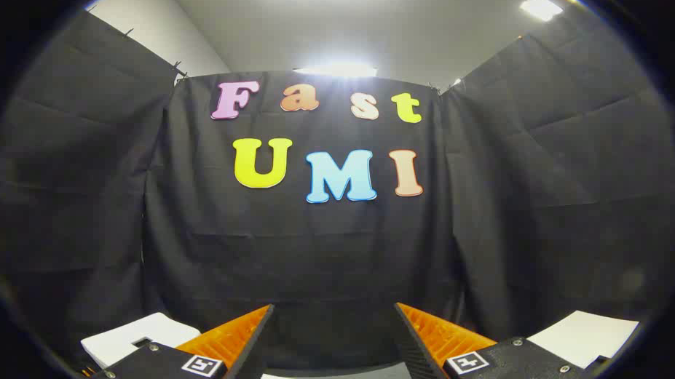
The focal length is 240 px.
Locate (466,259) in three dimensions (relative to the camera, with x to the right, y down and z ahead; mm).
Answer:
(643, 385, 1015)

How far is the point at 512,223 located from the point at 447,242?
0.415 m

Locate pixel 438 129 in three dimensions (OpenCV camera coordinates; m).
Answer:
(0.685, -0.485, 1.485)

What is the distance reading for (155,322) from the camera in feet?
1.395

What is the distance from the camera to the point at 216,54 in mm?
2694

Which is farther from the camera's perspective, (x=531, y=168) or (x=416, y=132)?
(x=416, y=132)

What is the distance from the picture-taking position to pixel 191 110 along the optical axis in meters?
1.231

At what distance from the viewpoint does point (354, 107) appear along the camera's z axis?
4.867 feet

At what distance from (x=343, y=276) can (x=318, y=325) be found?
331mm

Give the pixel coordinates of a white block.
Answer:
(116, 340)

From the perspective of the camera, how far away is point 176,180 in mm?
1062

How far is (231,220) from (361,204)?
68.9 cm

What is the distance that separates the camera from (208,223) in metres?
1.082

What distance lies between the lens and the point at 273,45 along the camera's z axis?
8.866 ft

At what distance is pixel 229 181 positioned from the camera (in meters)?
1.183

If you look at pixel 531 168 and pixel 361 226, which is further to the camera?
pixel 361 226

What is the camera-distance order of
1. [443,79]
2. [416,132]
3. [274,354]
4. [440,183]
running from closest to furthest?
[274,354] → [440,183] → [416,132] → [443,79]

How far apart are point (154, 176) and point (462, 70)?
375.1 centimetres
